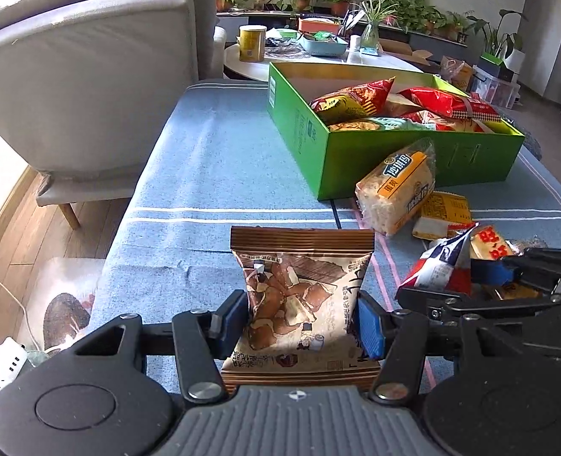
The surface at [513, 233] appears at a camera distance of 26.7 cm.
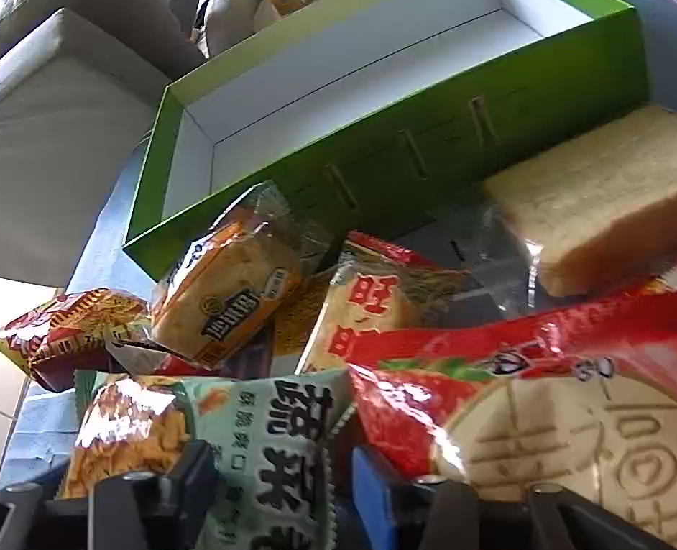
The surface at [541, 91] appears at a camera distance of 22.0 cm.
